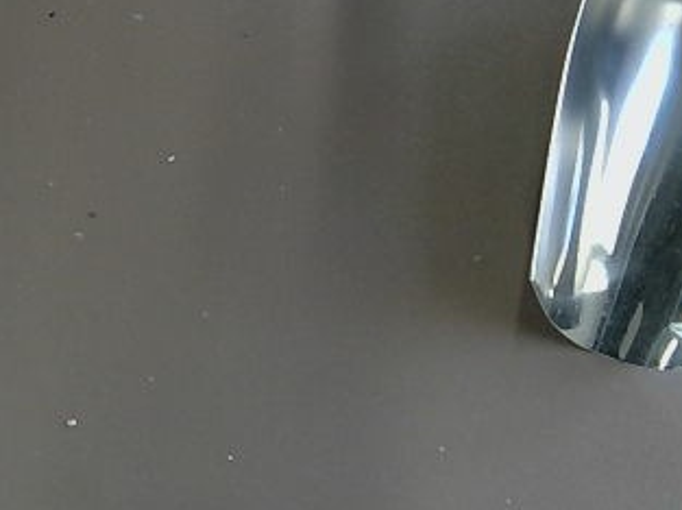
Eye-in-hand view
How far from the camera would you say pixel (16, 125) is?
Maybe 35.0cm.
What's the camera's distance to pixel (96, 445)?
Roughly 33.6cm from the viewpoint.
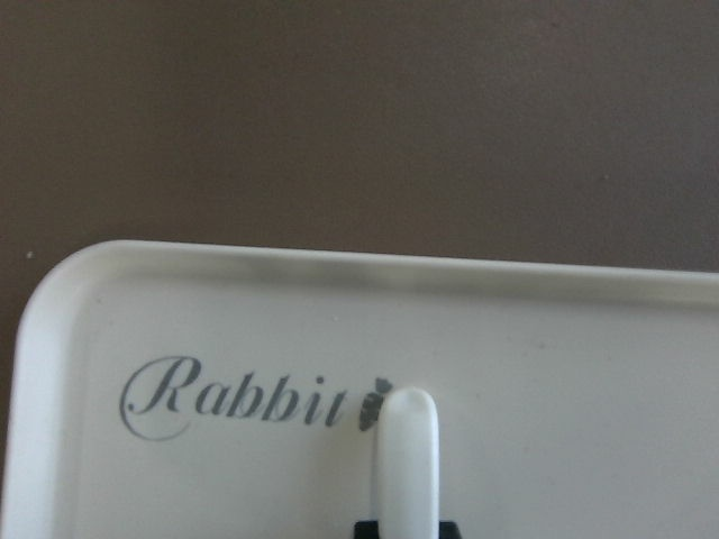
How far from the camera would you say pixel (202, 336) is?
Maybe 16.8cm.
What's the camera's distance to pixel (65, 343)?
Roughly 17.0cm from the viewpoint.
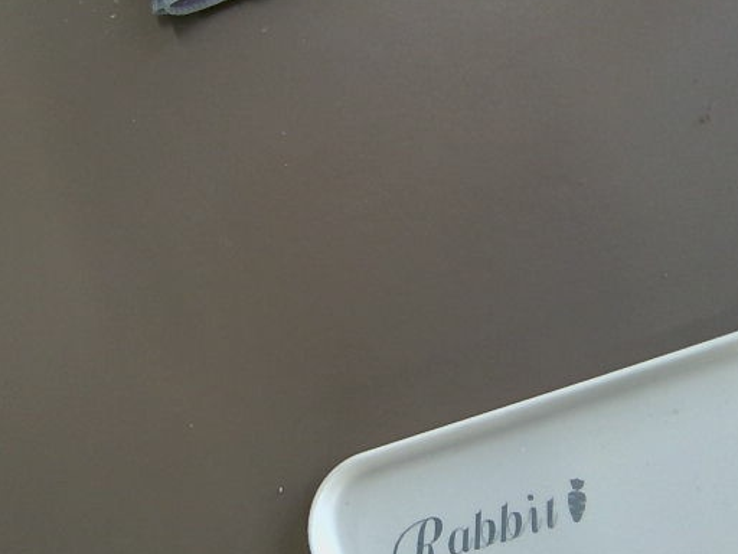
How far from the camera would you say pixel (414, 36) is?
Maybe 30.8cm.
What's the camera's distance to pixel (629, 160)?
Roughly 28.5cm from the viewpoint.
